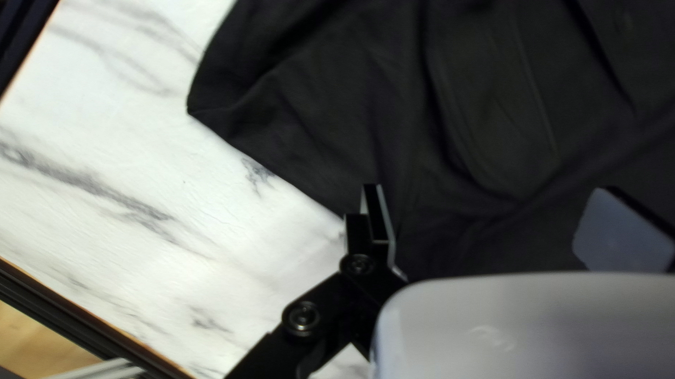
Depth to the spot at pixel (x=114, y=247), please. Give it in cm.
31.5 cm
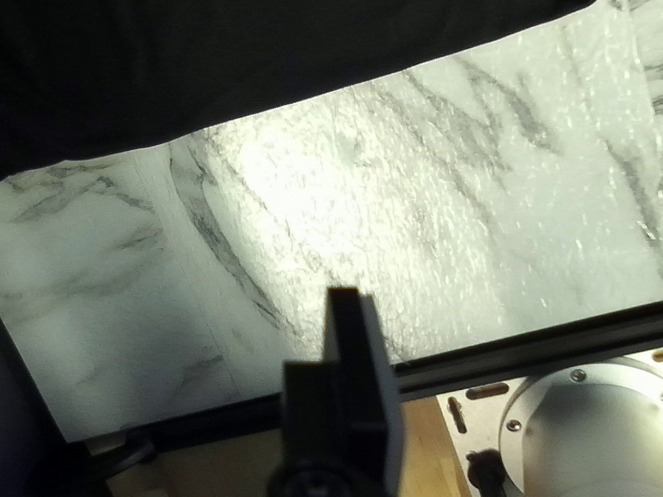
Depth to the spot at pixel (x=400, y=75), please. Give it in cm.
52.1 cm
